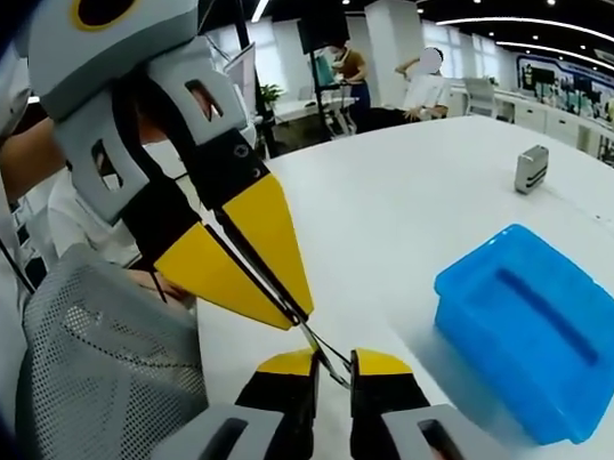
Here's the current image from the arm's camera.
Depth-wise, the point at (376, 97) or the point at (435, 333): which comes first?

The point at (435, 333)

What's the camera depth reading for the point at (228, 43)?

2.857 m

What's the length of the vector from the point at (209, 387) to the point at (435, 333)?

0.197 m

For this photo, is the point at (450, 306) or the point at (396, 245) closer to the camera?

The point at (450, 306)

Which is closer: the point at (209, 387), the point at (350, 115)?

The point at (209, 387)

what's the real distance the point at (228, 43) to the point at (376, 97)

2.611 m

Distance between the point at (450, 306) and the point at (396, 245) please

0.126 m

